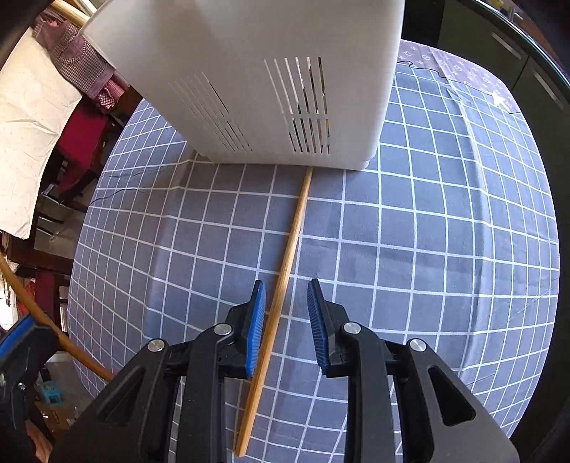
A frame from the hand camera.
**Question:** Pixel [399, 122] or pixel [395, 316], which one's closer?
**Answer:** That would be pixel [395, 316].

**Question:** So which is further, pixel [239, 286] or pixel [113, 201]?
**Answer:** Pixel [113, 201], I'd say.

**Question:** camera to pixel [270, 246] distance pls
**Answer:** Estimated at 15.0 cm.

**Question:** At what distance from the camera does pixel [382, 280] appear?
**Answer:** Somewhere near 12.8 cm.

